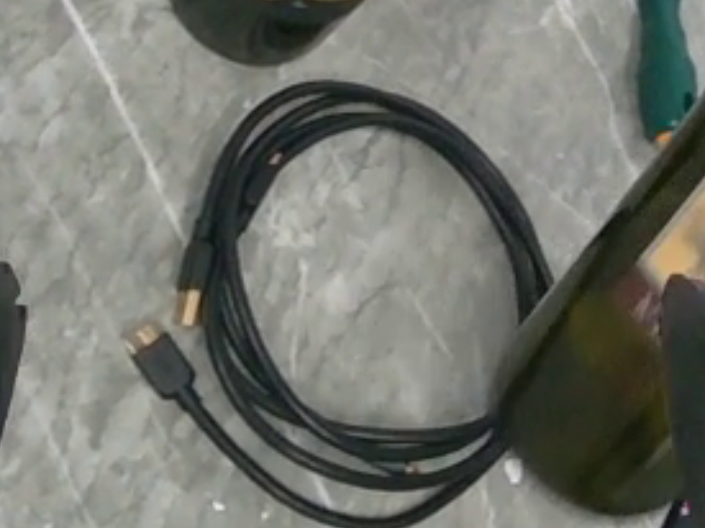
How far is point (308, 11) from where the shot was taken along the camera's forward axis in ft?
1.295

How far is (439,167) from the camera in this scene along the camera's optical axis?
0.471 m

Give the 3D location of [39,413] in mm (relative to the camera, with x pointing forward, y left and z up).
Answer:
(376, 104, -49)

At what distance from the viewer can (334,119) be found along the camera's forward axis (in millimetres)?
445

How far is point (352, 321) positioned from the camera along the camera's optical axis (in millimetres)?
436

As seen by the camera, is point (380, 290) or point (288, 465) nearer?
point (288, 465)

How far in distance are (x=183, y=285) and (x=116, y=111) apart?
7.1cm

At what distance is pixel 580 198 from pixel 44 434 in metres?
0.257

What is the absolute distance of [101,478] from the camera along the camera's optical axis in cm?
38.1

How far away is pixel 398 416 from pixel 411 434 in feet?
0.072

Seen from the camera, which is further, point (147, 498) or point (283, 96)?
point (283, 96)

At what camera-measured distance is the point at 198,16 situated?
41.8cm

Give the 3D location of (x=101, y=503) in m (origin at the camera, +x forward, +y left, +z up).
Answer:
(0.379, 0.083, -0.079)

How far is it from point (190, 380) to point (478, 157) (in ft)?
0.523

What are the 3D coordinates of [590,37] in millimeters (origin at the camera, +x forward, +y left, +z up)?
(531, -117, 111)

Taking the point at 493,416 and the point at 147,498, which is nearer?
the point at 147,498

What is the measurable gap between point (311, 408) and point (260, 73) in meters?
0.138

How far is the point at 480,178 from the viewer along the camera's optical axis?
470 millimetres

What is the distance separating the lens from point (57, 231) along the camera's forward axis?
1.289ft

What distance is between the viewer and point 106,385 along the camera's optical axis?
0.388 m

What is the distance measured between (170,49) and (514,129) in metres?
0.160
